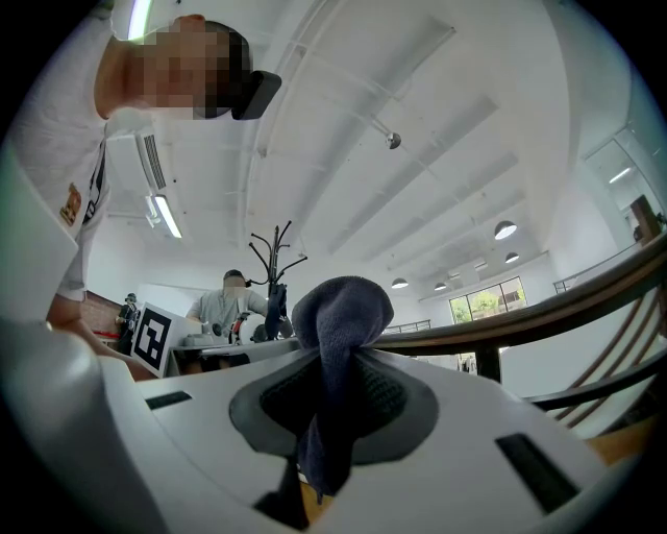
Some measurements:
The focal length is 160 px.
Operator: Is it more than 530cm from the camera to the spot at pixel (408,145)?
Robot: No
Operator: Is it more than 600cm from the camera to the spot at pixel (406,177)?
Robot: No
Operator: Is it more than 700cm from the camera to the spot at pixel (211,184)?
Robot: No
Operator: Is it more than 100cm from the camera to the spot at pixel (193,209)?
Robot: Yes
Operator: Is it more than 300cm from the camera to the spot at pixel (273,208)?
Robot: Yes
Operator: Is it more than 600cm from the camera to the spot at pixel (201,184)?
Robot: No
